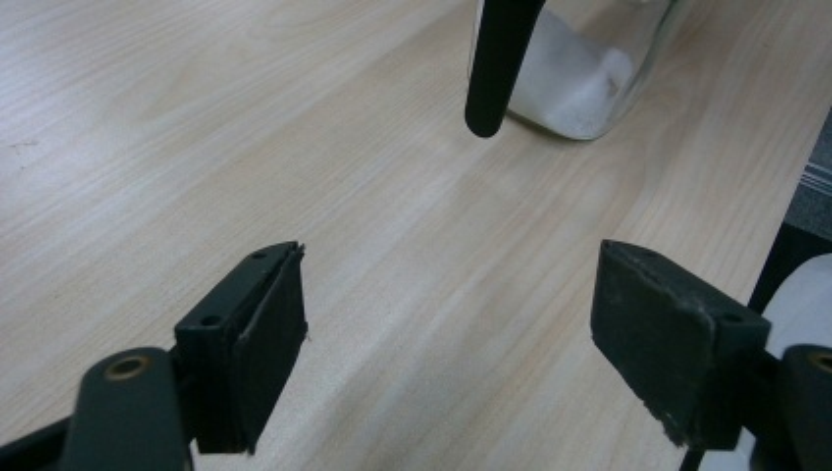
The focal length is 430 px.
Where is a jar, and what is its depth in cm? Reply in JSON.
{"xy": [577, 67], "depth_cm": 22.2}
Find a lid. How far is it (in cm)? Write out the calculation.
Position in the image: (495, 59)
Opposite edges: (474, 55), (518, 71)
Span in the image = √((518 - 474)² + (71 - 55)²) = 47 px
True span ≈ 1.6 cm
Depth = focal length · true span / span in the image = 430 · 1.6 / 47 = 14.6 cm
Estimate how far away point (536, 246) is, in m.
0.16
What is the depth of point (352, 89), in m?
0.21
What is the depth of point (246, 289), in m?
0.07
